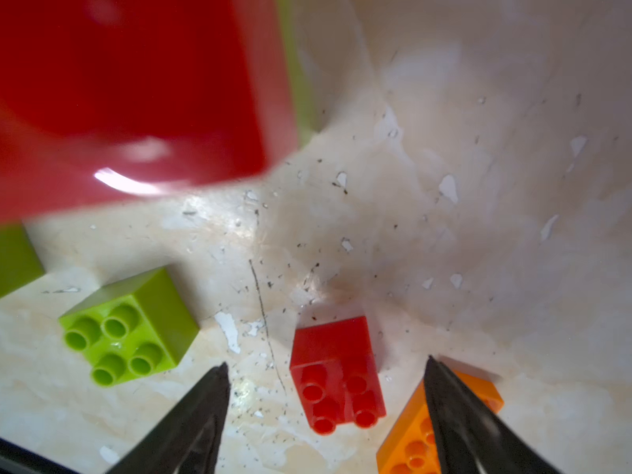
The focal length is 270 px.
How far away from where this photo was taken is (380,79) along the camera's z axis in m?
0.08

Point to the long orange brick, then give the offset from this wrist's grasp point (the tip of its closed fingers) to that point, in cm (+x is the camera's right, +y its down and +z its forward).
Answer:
(407, 443), offset (3.9, 4.2, 2.9)

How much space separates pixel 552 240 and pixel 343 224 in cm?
8.0

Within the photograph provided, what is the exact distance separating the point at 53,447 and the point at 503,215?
0.814ft

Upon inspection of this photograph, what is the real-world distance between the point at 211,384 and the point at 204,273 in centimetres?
4.0

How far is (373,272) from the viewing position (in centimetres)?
10.6

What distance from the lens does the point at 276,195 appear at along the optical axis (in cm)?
9.8

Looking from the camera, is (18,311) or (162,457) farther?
(18,311)

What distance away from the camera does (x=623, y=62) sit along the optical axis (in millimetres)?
77

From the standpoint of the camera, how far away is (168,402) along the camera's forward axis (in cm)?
13.8

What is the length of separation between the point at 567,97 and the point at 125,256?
0.552 feet

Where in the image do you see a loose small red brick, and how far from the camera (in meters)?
(337, 386), 0.101 meters

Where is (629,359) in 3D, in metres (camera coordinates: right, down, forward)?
(0.139, 0.051, 0.114)

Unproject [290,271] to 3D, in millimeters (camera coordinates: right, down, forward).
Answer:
(-10, 13, 109)

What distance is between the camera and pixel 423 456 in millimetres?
122

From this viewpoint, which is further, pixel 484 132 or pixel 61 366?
pixel 61 366

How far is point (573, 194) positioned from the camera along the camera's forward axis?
9.1 centimetres

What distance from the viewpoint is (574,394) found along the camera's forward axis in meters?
0.12

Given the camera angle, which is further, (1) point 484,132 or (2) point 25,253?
(2) point 25,253
